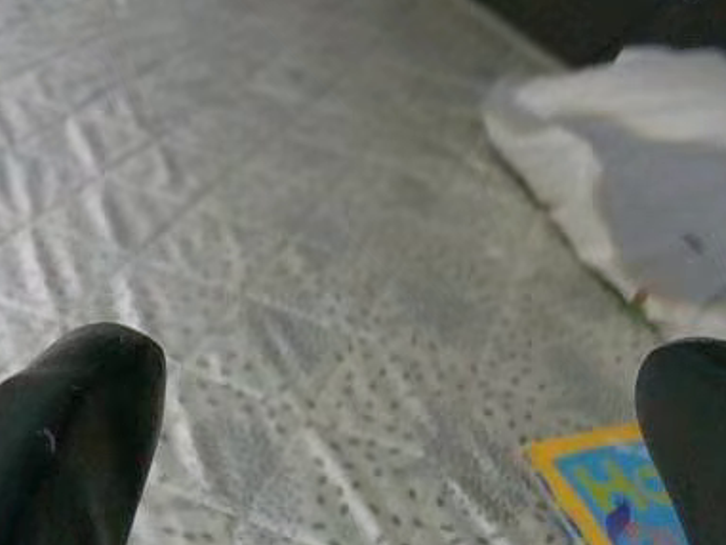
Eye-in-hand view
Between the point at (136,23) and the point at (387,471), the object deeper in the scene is the point at (136,23).
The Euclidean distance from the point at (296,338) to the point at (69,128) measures 36.7 cm.
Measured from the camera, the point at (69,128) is 78.9 cm away.
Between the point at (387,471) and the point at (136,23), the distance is 75.9 cm.
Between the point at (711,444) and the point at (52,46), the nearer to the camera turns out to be the point at (711,444).
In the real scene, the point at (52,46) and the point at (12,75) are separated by 9.0 cm, point to point.
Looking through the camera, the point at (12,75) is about 85.7 cm away.
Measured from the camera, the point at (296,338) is 60.0 cm away.
